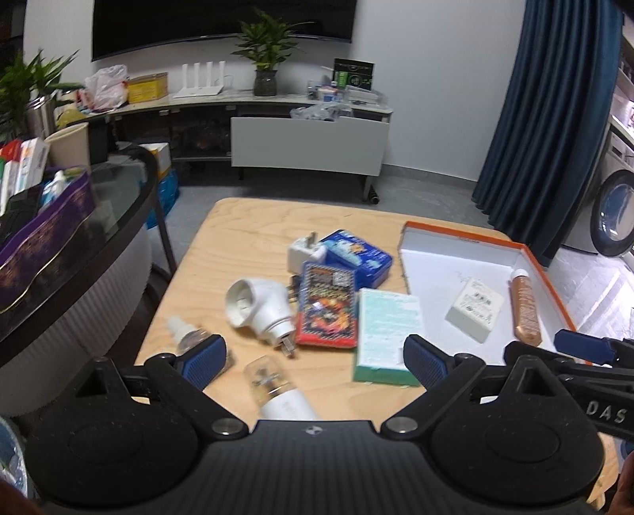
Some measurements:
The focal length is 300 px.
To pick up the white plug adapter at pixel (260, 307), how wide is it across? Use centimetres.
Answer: It measures about 7.5 cm.
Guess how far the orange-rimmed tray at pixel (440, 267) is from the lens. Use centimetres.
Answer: Depth: 41.2 cm.
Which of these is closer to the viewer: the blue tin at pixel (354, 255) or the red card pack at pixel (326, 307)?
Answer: The red card pack is the nearer one.
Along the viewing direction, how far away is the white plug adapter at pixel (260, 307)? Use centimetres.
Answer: 26.8 cm or so.
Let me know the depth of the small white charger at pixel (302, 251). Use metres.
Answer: That's 0.346 m.
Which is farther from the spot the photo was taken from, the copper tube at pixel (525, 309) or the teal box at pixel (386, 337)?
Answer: I'd go with the copper tube.
